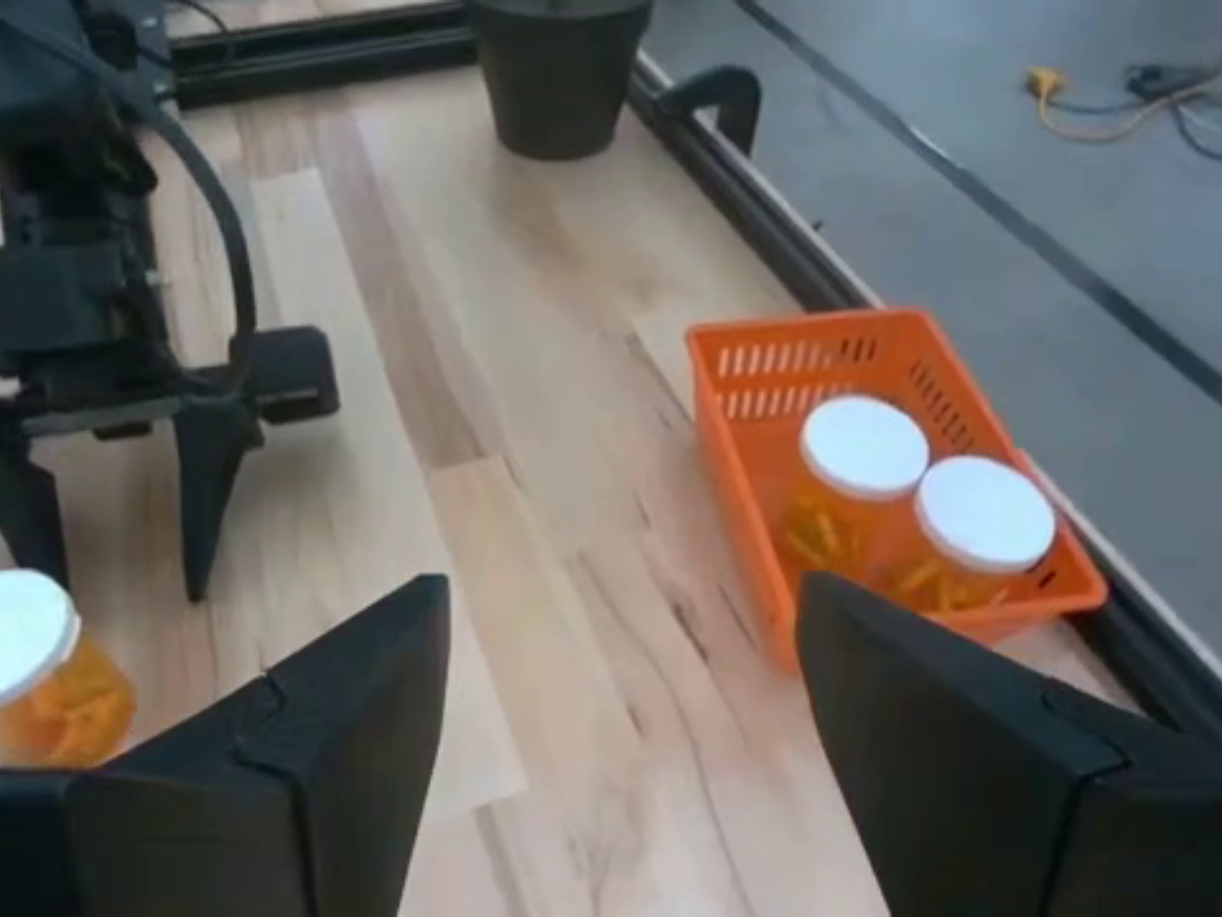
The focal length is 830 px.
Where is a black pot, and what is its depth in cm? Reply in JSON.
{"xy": [558, 47], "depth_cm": 47.1}
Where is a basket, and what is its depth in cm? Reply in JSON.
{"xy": [775, 365], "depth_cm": 37.4}
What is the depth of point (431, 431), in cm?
39.2
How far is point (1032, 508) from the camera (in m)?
0.284
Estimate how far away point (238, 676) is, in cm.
31.3
